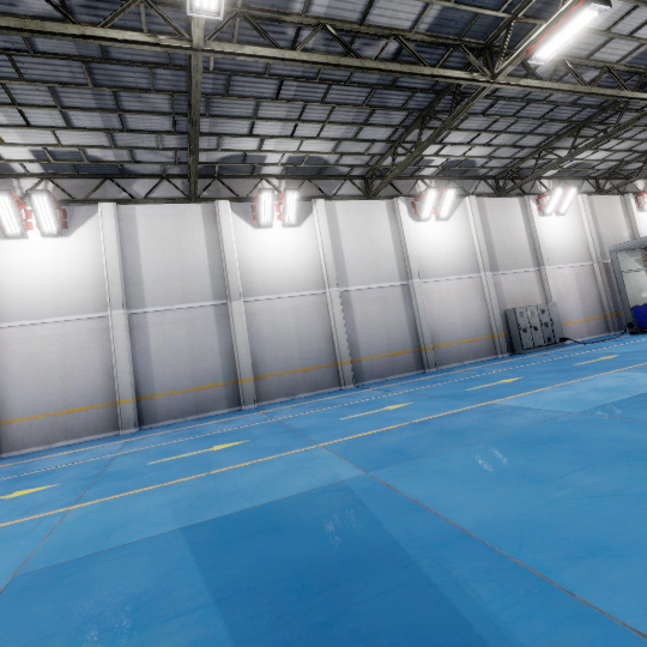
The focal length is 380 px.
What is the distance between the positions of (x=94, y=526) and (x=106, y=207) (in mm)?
11619

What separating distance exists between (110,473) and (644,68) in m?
19.1

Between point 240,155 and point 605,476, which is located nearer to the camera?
point 605,476

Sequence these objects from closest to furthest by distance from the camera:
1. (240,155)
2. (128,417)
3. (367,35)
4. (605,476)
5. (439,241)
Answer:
(605,476) < (367,35) < (128,417) < (240,155) < (439,241)

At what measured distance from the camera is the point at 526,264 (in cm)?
1970

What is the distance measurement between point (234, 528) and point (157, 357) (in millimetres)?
10525

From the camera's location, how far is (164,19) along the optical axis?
724 centimetres

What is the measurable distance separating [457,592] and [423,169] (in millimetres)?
17740

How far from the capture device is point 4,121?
33.3 ft

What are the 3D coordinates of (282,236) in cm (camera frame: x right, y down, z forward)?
(-170, -360, 1553)

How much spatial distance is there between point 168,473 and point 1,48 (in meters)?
9.58

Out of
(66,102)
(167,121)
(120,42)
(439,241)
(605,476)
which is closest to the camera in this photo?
(605,476)

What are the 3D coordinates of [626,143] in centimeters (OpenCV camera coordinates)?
(1461, -875, 1813)

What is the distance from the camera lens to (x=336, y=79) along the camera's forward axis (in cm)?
1053

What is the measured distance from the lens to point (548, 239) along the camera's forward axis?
20.4 meters

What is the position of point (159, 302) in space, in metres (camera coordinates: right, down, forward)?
(-5.89, -0.79, 13.75)

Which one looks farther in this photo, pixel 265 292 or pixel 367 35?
pixel 265 292

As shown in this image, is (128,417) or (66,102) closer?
(66,102)

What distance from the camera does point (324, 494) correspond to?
15.9 ft

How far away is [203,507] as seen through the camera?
5071 mm

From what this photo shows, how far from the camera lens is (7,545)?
4.84m

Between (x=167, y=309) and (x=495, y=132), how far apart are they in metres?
14.4

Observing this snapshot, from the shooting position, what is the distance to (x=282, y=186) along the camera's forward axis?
15.8m
